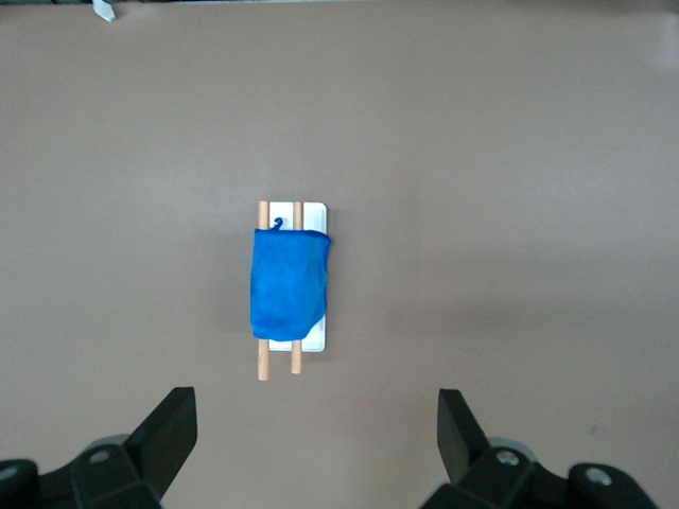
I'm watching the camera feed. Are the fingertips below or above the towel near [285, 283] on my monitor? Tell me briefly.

In the frame, the fingertips are below the towel near [285, 283].

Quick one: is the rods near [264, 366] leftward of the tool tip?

yes

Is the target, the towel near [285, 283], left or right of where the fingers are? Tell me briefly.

Going by the photo, left.

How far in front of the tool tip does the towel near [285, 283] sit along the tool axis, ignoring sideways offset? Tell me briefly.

38.3 centimeters.

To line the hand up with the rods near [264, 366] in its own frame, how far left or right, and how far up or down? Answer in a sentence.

Move 9.7 centimeters to the left and 11.8 centimeters down.

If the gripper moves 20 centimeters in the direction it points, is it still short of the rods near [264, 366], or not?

yes

